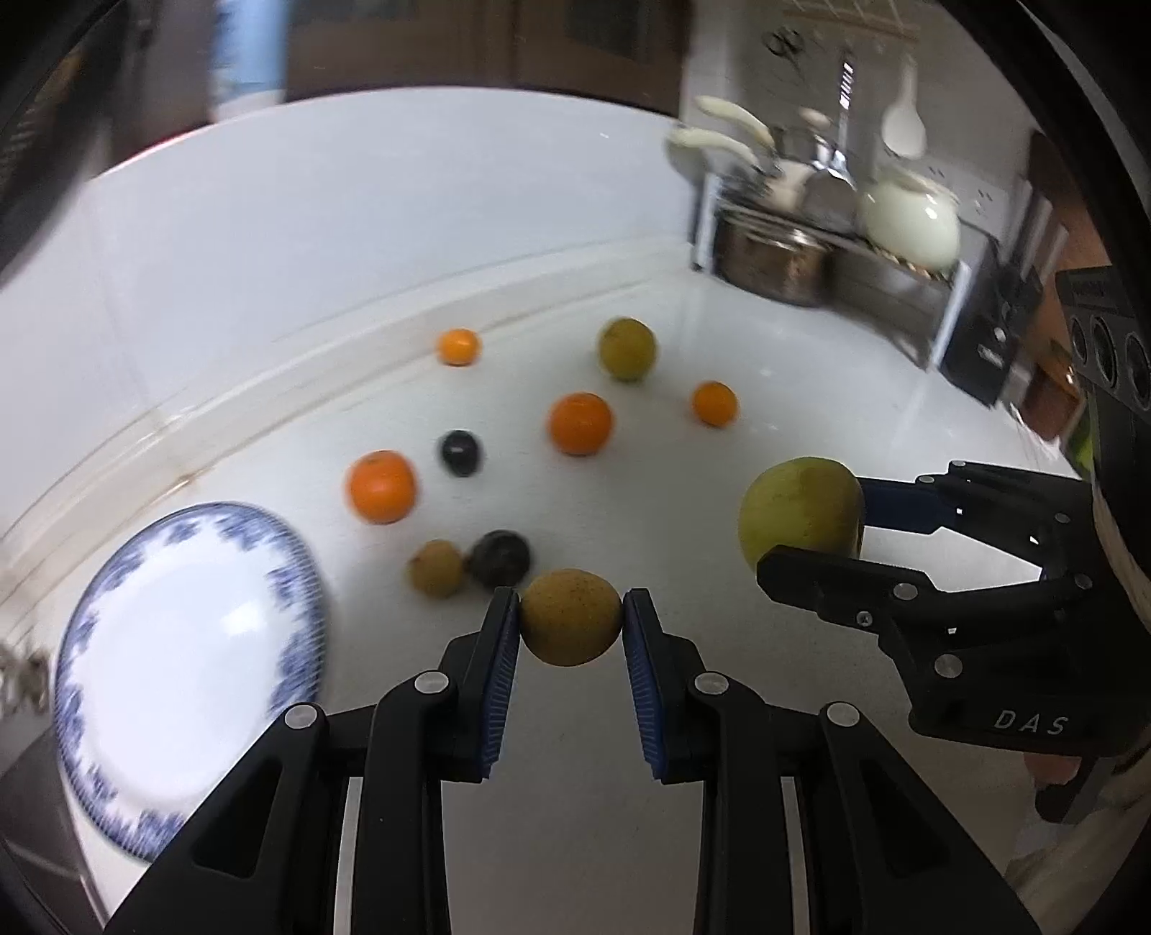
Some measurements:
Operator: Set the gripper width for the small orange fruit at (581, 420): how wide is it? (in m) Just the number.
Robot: 0.039
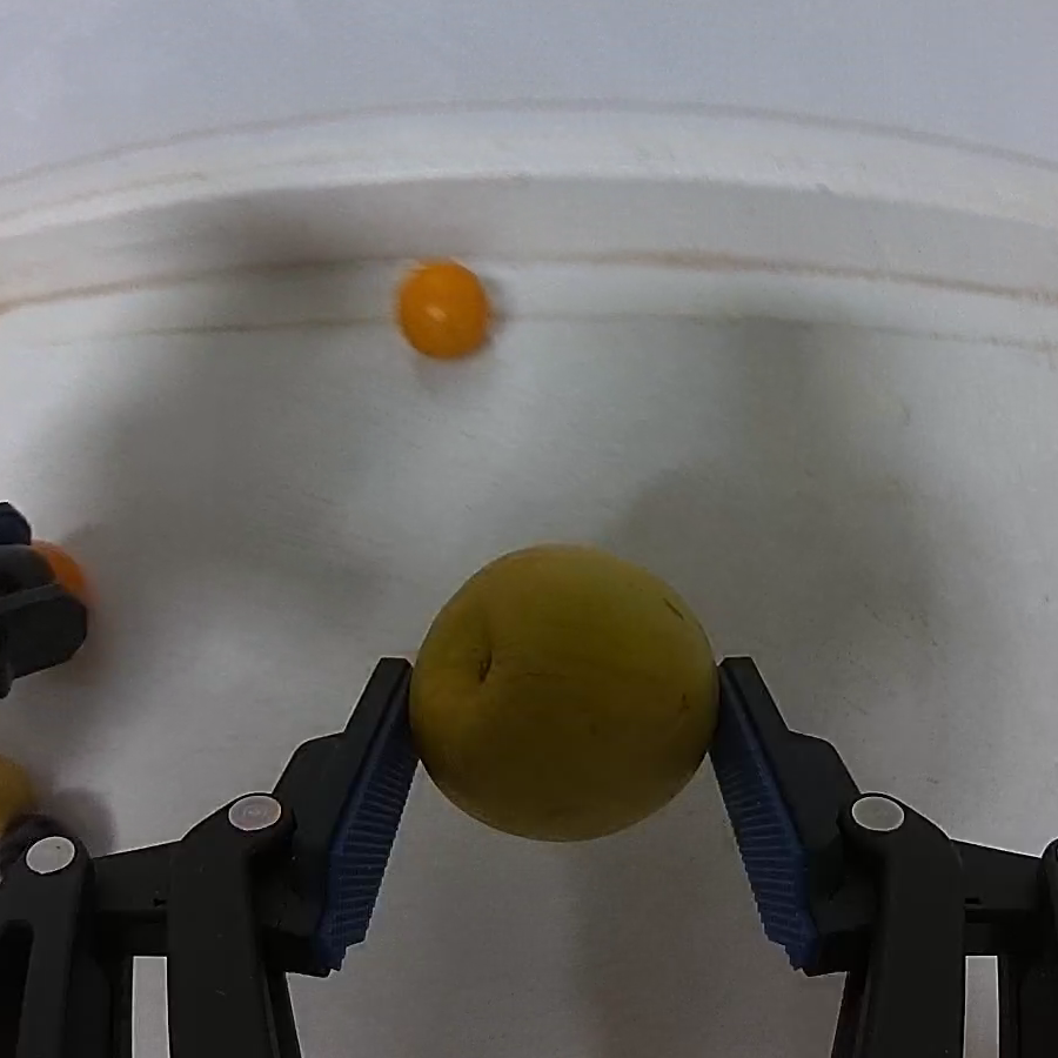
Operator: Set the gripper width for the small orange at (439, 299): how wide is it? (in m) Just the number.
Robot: 0.031
